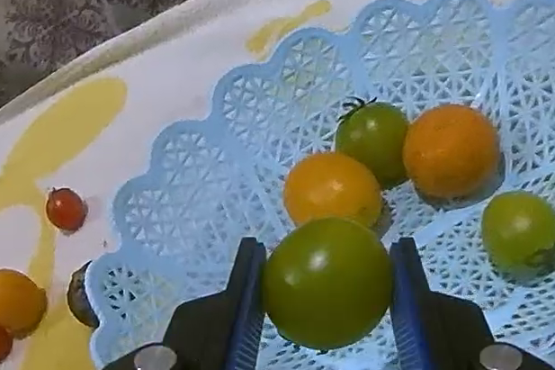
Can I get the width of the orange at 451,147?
3.8 cm
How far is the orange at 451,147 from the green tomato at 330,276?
11.2 cm
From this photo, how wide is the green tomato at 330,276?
2.9 cm
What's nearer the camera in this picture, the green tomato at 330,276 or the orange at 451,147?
the green tomato
